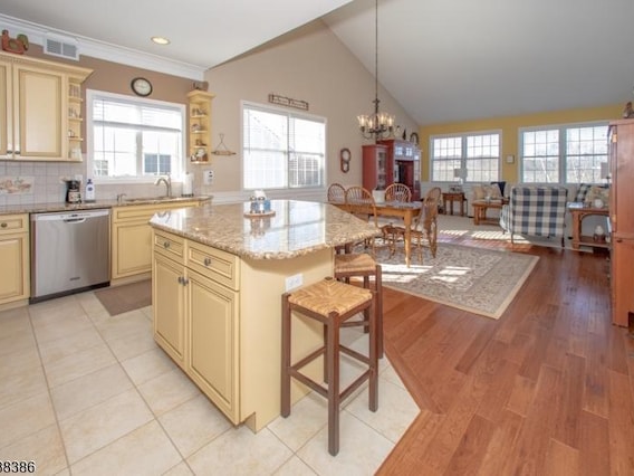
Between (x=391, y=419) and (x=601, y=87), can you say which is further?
(x=601, y=87)

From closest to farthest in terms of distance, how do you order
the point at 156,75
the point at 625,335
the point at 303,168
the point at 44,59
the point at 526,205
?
1. the point at 625,335
2. the point at 44,59
3. the point at 156,75
4. the point at 526,205
5. the point at 303,168

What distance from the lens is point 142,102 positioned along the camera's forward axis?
14.4ft

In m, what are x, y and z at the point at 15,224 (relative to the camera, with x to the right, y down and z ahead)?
(-2.62, -0.12, 3.17)

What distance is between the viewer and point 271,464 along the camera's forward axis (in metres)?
1.49

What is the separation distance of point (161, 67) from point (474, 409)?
4.89m

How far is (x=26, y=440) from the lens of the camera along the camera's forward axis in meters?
1.64

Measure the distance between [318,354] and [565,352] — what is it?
68.5 inches

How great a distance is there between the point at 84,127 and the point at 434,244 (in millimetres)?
4531

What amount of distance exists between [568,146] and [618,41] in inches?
115

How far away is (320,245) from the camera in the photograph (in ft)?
5.15

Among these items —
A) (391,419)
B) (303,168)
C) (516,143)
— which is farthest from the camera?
(516,143)

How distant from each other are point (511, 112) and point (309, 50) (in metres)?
5.52

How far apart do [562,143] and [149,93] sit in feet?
29.1

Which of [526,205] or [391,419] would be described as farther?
[526,205]

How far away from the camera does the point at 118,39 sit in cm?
388

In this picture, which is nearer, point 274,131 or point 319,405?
point 319,405

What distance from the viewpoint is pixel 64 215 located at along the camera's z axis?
11.2 feet

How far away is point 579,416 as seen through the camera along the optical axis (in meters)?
1.69

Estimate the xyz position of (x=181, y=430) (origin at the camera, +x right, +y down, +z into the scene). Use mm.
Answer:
(-640, 914, 1697)

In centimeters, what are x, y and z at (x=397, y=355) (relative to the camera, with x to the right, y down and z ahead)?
(55, 80, 235)

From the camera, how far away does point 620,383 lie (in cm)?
194

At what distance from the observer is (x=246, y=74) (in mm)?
5454
